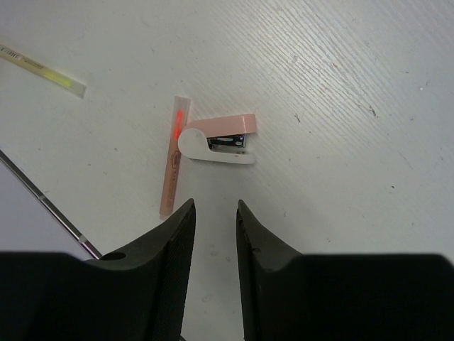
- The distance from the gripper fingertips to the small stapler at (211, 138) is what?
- The small stapler at (211, 138) is located 10.1 cm from the end effector's fingertips.
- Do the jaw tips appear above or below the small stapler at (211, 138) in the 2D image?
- In the 2D image, the jaw tips are below the small stapler at (211, 138).
